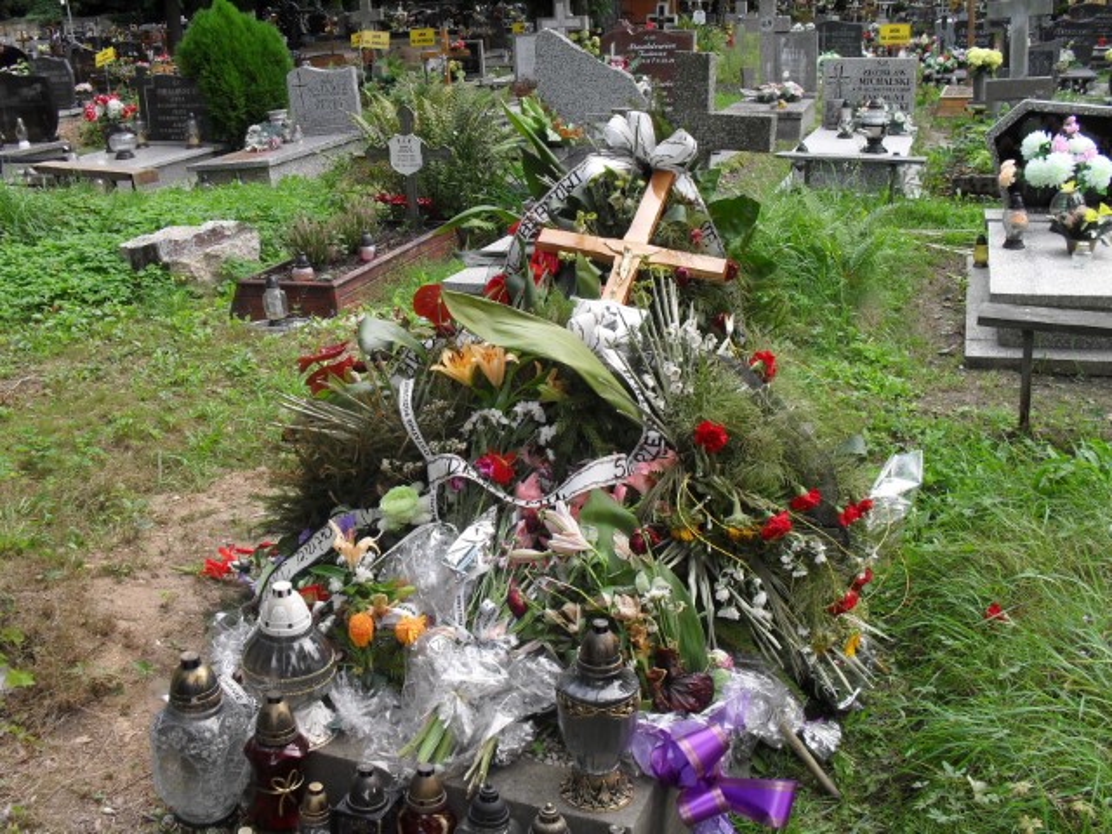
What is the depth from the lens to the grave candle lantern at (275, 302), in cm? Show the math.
Edge pixels: (269, 274), (279, 324)
True size parallel to the image plane ≈ 25.2 cm
Size in the image = √((279 − 269)² + (324 − 274)²) = 51 px
Focal length ≈ 1120 px
Depth = focal length × true size ÷ size in the image = 1120 × 25.2 ÷ 51 = 553.4 cm
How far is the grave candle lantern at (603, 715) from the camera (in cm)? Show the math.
Edge pixels: (599, 617), (599, 812)
True size parallel to the image plane ≈ 31.6 cm
Size in the image = 812 − 617 = 195 px
Depth = focal length × true size ÷ size in the image = 1120 × 31.6 ÷ 195 = 181.5 cm
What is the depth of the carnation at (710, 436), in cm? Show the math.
Edge pixels: (693, 437), (728, 437)
True size parallel to the image plane ≈ 8.8 cm
Size in the image = 728 − 693 = 35 px
Depth = focal length × true size ÷ size in the image = 1120 × 8.8 ÷ 35 = 281.6 cm
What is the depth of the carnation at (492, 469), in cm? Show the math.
Edge pixels: (474, 466), (516, 466)
True size parallel to the image plane ≈ 9.0 cm
Size in the image = 516 − 474 = 42 px
Depth = focal length × true size ÷ size in the image = 1120 × 9.0 ÷ 42 = 240.0 cm
